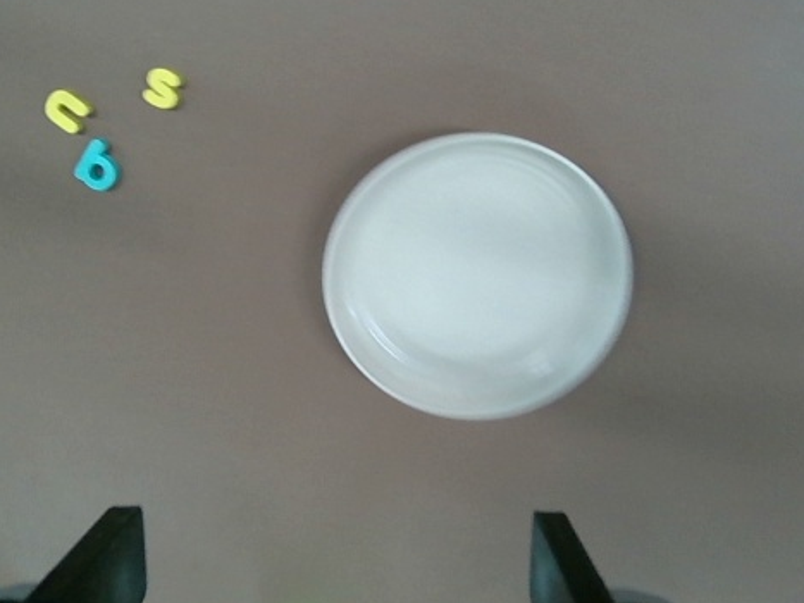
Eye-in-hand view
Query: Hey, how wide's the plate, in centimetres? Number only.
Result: 20.1
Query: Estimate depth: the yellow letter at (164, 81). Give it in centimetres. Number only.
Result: 42.0
